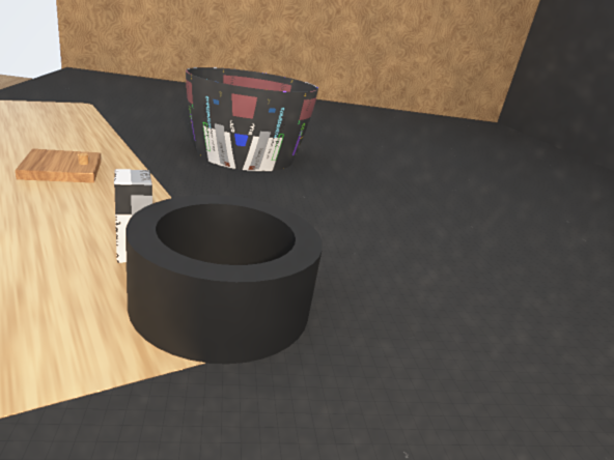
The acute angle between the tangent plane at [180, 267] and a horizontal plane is 1 deg.
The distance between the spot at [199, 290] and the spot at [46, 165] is 28.5 cm.
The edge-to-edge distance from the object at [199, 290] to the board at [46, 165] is 16.1 cm.
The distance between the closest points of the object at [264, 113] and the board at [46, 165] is 10.6 cm.
